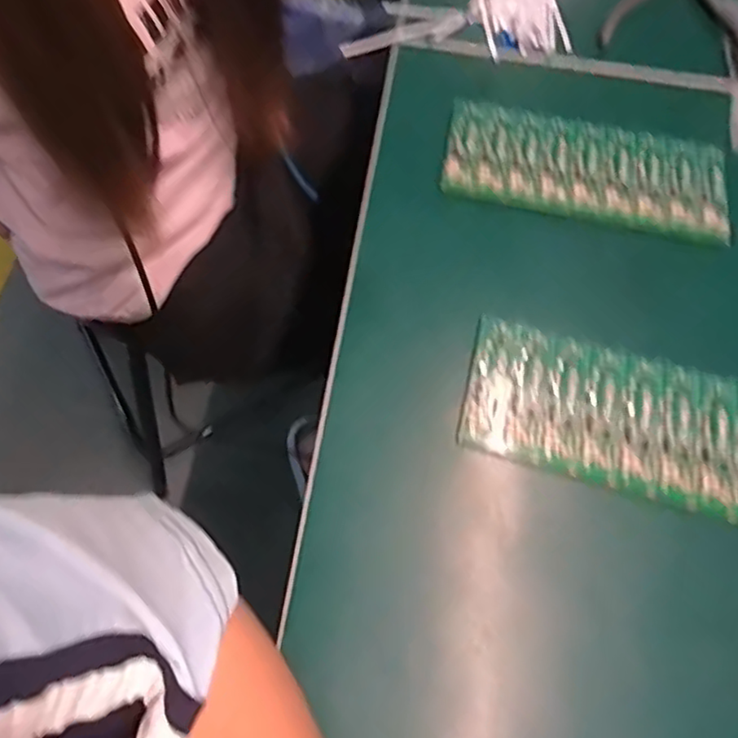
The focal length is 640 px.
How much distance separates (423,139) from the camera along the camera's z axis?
0.47m

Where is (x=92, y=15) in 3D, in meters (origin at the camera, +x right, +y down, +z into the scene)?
(-0.168, -0.215, 0.363)

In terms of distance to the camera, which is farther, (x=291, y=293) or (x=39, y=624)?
(x=291, y=293)

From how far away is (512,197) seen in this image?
1.440ft

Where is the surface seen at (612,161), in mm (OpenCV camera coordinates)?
(172, -148, 456)

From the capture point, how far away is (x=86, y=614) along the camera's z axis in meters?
0.22

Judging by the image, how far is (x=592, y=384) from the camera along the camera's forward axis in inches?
15.57

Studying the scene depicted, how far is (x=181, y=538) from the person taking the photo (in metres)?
0.30

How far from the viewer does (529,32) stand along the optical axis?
1.668 feet

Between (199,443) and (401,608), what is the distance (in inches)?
18.59

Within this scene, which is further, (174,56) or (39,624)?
(174,56)

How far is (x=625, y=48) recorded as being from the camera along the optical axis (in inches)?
20.93

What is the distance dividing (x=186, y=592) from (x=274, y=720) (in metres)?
0.08

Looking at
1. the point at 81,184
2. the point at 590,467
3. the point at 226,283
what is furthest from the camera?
the point at 226,283

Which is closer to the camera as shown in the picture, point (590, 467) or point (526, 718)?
point (590, 467)

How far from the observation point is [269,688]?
31.3 cm

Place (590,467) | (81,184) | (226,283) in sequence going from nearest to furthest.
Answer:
(590,467), (81,184), (226,283)

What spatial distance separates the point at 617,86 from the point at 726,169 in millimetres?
102

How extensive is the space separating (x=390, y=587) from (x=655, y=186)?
0.49 meters

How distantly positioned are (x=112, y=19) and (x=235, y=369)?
1.175 feet

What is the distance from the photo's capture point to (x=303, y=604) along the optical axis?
2.472ft

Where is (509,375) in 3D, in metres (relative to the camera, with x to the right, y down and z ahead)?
(0.083, 0.003, 0.391)

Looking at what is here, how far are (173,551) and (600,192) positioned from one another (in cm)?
35.4
